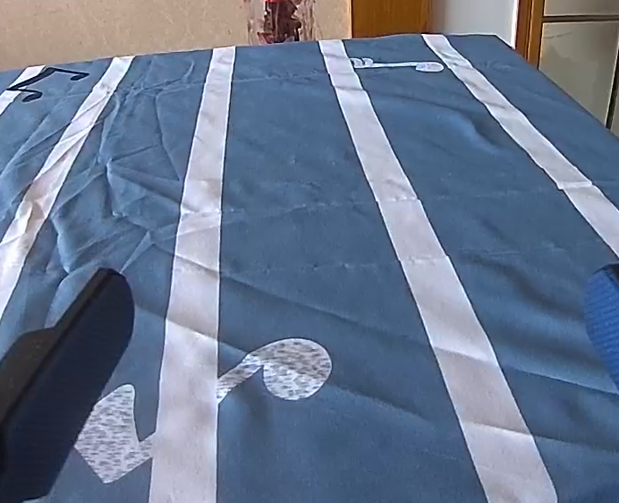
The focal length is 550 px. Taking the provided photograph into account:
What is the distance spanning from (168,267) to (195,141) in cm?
16.4

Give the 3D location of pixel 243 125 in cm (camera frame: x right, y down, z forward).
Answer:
(-5.8, -10.8, 47.0)

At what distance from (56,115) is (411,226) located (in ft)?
1.261

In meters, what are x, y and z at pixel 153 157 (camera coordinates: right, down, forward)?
(-0.127, -0.072, 0.429)

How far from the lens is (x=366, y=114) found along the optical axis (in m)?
0.477

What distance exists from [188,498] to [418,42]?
0.588 m

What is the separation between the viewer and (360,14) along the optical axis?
987 mm

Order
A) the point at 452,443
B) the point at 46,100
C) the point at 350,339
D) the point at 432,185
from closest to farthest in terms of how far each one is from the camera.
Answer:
the point at 452,443, the point at 350,339, the point at 432,185, the point at 46,100

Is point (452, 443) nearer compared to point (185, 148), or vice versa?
point (452, 443)

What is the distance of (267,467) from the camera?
0.219 m

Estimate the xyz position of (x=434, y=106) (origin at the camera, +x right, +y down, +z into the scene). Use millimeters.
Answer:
(114, -132, 481)

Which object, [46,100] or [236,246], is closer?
[236,246]

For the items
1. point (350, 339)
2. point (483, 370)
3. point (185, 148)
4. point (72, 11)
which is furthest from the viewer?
point (72, 11)

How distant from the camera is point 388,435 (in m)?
0.228

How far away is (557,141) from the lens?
414mm

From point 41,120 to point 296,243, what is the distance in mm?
334

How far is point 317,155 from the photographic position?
0.421 meters

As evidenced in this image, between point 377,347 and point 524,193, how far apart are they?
0.173m

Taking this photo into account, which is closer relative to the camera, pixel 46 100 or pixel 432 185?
pixel 432 185

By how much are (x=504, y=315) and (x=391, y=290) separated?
0.063 meters

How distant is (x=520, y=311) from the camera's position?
0.277 metres

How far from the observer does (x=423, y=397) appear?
0.242m

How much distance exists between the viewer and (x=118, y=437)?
0.756 ft
